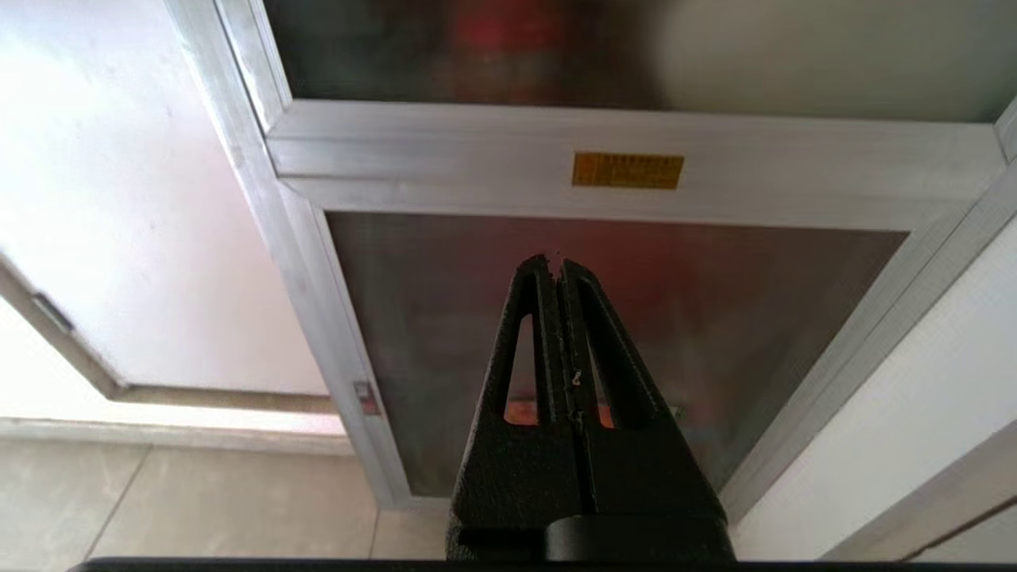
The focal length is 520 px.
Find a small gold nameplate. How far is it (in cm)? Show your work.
Pixel: (628, 170)
Edge pixels: (573, 169), (681, 172)
Size in the image = √((681 − 573)² + (172 − 169)²) = 108 px
Actual size ≈ 9.3 cm
Distance from the camera = focal length × actual size ÷ size in the image = 520 × 9.3 ÷ 108 = 44.8 cm
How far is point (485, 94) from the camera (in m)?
0.406
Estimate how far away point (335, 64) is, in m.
0.397
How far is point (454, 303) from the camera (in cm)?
58.5
